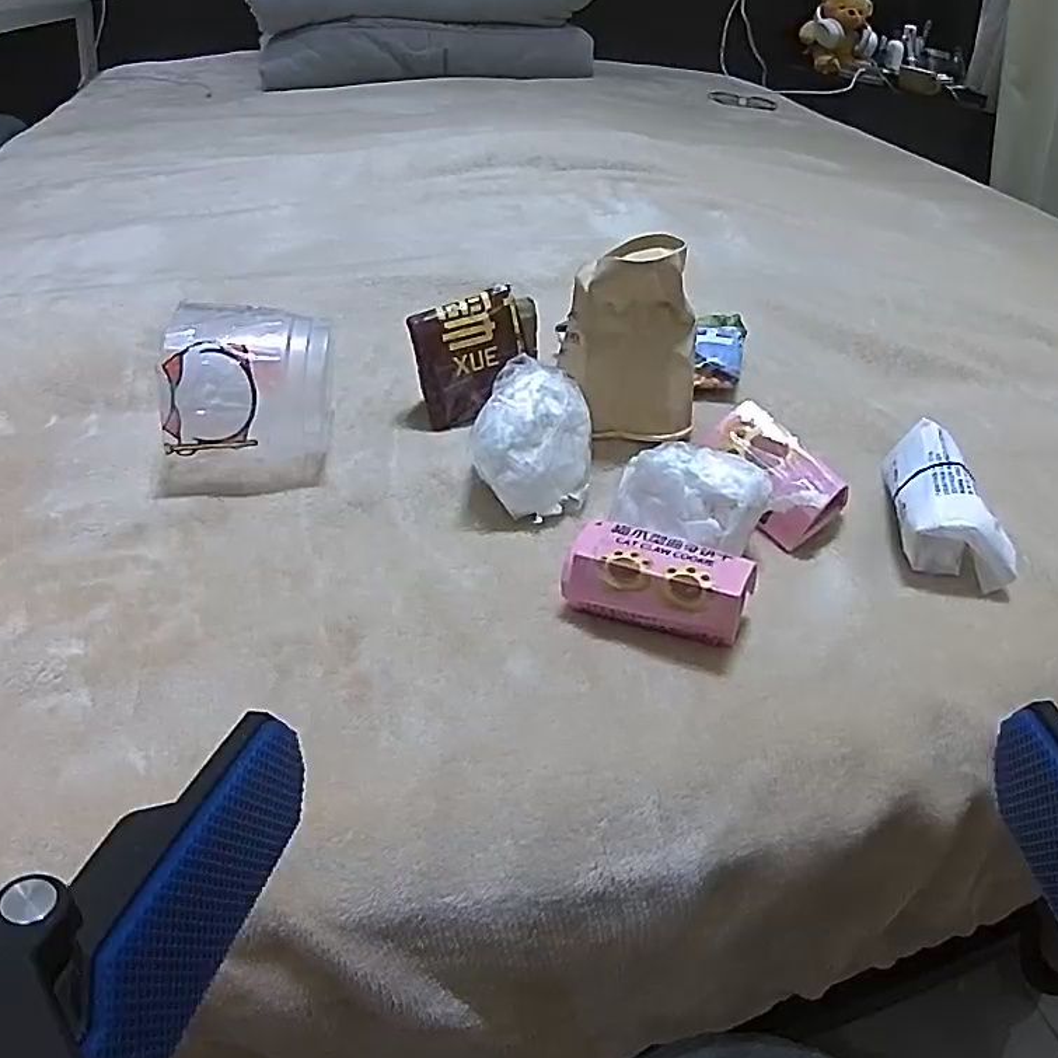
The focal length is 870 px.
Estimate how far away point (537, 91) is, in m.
1.341
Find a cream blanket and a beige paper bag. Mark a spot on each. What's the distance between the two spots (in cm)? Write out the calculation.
Cream blanket: at (491, 841), depth ≈ 23.5 cm
Beige paper bag: at (631, 328), depth ≈ 36.4 cm
Gap in the image plane ≈ 17.5 cm
Depth gap = 36.4 - 23.5 = 12.9 cm
Straight-line distance = sqrt(gap in the image plane^2 + depth gap^2) = sqrt(17.5^2 + 12.9^2) = 21.7 cm
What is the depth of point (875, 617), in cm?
32.9
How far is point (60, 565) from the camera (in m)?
0.272
